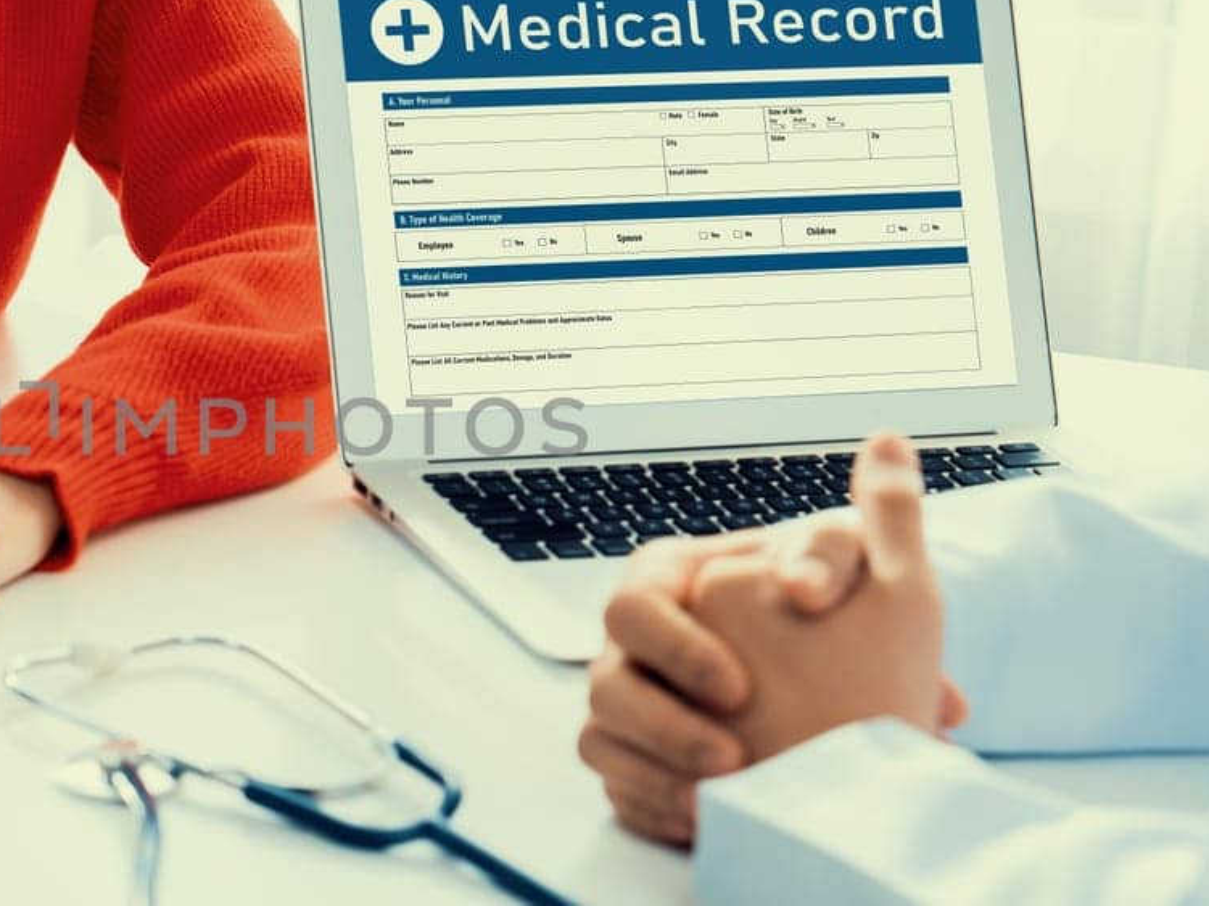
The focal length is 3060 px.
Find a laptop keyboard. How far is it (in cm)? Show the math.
Position in the image: (688, 494)
Edges: (456, 510), (1060, 464)
Size in pixels = sqrt((1060 - 456)^2 + (510 - 464)^2) = 606 px
Actual size: about 25.5 cm
Depth = focal length * actual size / size in pixels = 3060 * 25.5 / 606 = 128.8 cm
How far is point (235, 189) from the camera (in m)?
1.492
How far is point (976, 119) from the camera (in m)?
1.386
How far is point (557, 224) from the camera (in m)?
1.342
